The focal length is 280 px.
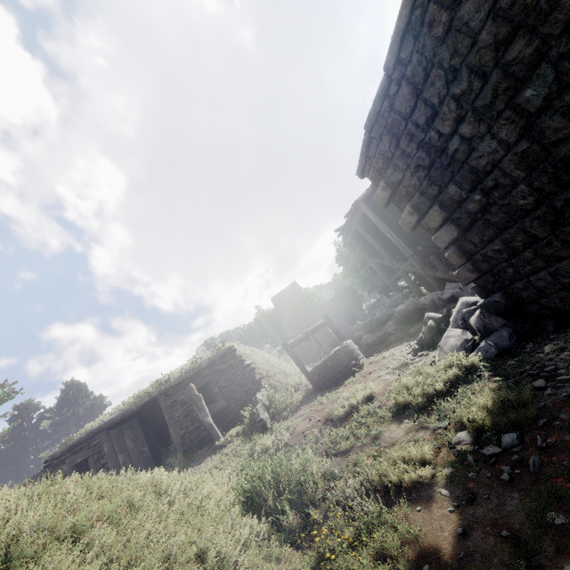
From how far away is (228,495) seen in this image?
404cm

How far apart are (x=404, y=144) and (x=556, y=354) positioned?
14.0 ft

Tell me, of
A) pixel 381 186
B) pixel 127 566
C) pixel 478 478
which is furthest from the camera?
pixel 381 186

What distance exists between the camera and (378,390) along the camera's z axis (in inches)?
251

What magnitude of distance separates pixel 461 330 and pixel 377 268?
1778 cm

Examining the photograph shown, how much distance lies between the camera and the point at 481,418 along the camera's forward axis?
3.46m

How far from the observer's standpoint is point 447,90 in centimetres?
425

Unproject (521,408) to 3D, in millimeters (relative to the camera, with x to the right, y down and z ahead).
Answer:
(2810, 1466, 3387)

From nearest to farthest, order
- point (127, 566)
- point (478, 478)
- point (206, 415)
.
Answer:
point (127, 566), point (478, 478), point (206, 415)

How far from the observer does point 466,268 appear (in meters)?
5.87

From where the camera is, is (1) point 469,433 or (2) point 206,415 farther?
(2) point 206,415

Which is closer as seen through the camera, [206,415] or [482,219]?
[482,219]

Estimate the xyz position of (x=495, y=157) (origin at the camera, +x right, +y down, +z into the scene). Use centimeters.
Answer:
(314, -190, 424)

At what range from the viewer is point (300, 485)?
3.92m

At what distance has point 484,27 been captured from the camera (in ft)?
11.4

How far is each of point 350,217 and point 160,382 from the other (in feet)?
55.0

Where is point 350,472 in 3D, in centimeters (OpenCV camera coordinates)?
(93, 266, 404)

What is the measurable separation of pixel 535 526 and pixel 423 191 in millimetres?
5238

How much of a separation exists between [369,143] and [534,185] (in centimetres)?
321

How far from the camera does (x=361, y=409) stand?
18.7 ft

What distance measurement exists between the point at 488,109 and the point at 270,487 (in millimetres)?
6127

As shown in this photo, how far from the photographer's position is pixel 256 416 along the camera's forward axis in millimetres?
8203

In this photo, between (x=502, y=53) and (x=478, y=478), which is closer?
(x=478, y=478)
